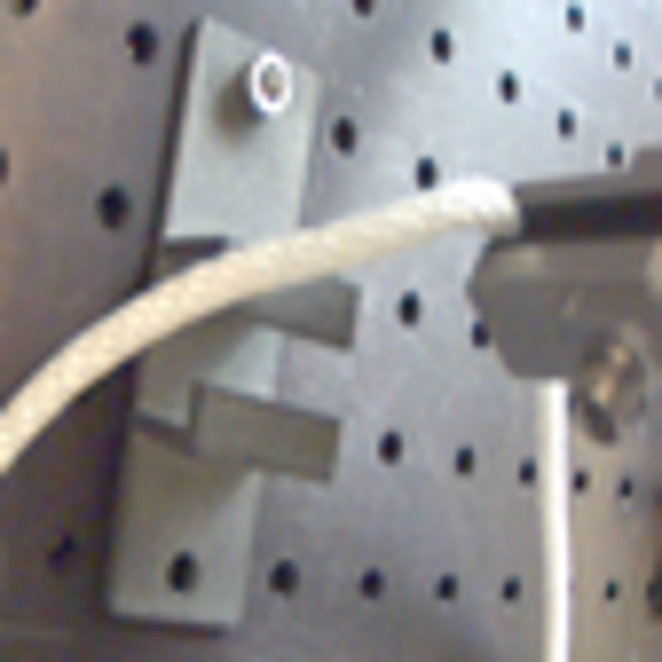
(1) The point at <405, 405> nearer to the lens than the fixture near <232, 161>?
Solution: no
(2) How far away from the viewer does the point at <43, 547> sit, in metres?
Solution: 0.143 m
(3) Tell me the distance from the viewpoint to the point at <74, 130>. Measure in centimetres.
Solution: 14.3 cm
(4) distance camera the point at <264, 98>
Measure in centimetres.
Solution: 16.1 cm
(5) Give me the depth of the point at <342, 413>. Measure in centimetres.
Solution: 18.1 cm
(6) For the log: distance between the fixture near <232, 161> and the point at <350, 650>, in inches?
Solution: 3.4 in
